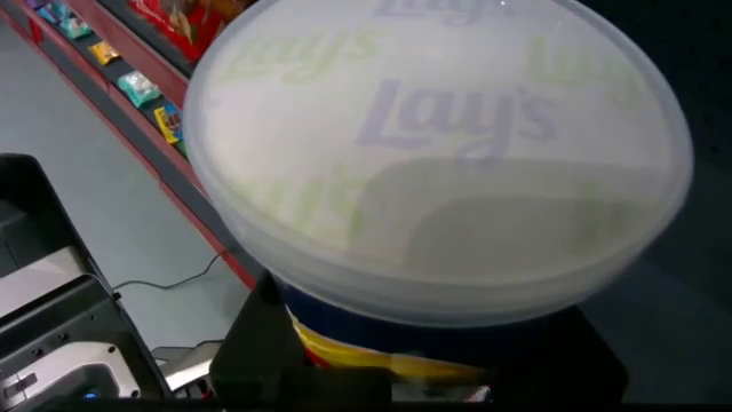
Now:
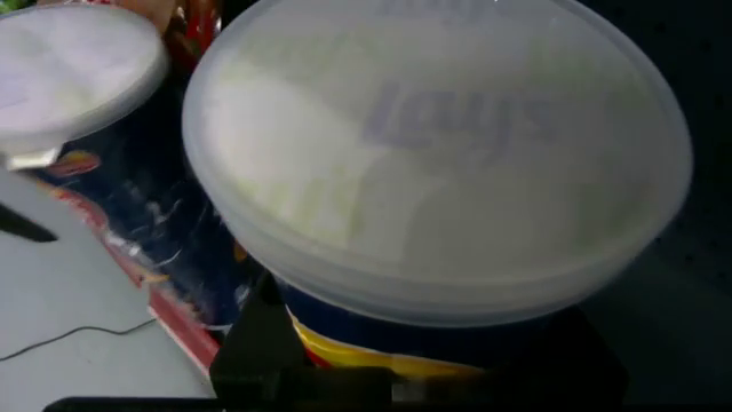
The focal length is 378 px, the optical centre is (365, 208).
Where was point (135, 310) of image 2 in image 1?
[181, 266]
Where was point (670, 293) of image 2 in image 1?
[699, 177]
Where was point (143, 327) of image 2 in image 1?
[188, 282]
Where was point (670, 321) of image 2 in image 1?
[698, 196]
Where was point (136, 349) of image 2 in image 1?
[182, 301]
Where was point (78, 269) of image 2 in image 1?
[128, 228]
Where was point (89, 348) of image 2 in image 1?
[140, 299]
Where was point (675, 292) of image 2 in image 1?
[703, 176]
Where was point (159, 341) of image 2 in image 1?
[203, 294]
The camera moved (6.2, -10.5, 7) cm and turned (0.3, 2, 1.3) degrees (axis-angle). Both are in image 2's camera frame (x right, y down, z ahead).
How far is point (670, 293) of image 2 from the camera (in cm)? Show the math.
Same point in image 1: (699, 177)
Lens distortion: small
With the camera's turn undone = (699, 177) rotated by (-0.3, -2, -1.3) degrees = (675, 173)
Parallax in y = 173 - 293 = -120 px
Pixels from centre = 173 - 208 = -35 px
Depth = (focal length * move down - pixels from centre * move ahead) / parallax = (378 * (-10.5) - (-35) * 7) / (-120) = (-3969 - (-245)) / (-120) = -3724 / (-120) = 31.0 cm
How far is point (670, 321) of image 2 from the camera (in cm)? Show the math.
Same point in image 1: (698, 196)
Lens distortion: small
With the camera's turn undone = (698, 196) rotated by (-0.3, -2, -1.3) degrees = (675, 191)
Parallax in y = 191 - 321 = -130 px
Pixels from centre = 191 - 208 = -17 px
Depth = (focal length * move down - pixels from centre * move ahead) / parallax = (378 * (-10.5) - (-17) * 7) / (-130) = (-3969 - (-119)) / (-130) = -3850 / (-130) = 29.6 cm
